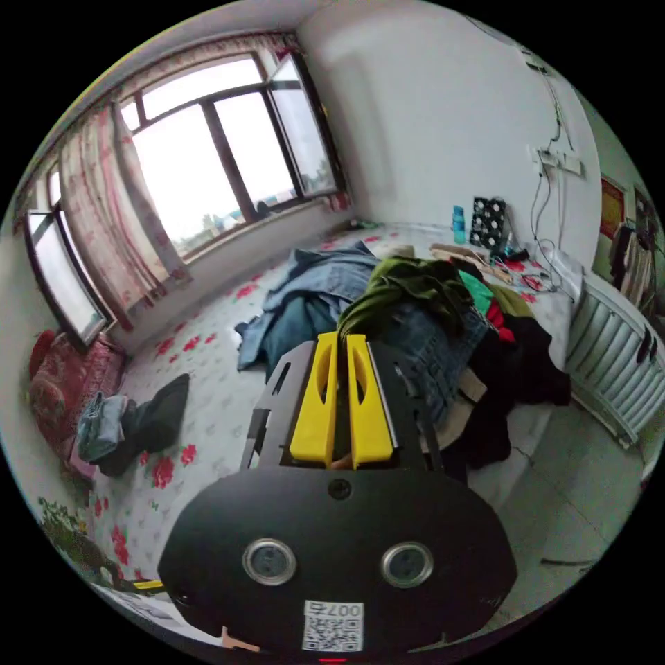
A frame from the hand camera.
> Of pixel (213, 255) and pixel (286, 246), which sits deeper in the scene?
Pixel (286, 246).
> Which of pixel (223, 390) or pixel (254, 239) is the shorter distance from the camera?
Pixel (223, 390).
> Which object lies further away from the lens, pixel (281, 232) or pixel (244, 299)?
Pixel (281, 232).
